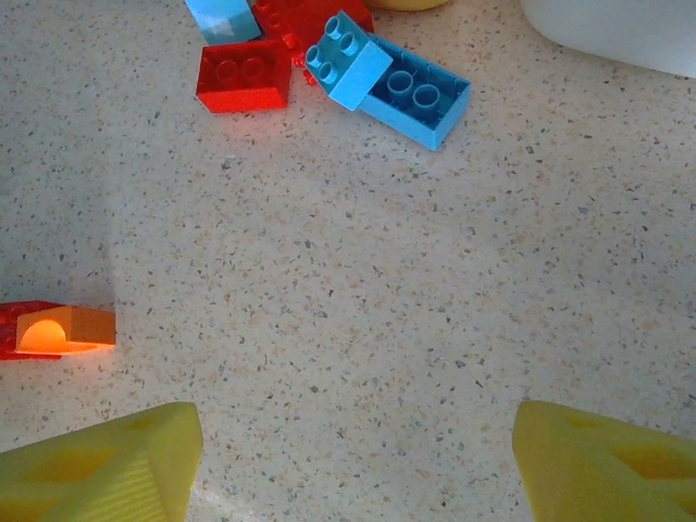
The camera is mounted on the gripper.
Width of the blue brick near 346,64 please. 3 centimeters.
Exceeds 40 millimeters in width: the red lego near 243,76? Yep.
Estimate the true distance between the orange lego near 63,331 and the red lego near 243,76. 16 centimeters.
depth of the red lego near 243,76 23 centimeters.
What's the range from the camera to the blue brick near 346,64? 20 centimeters.
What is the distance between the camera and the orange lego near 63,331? 21 centimeters.
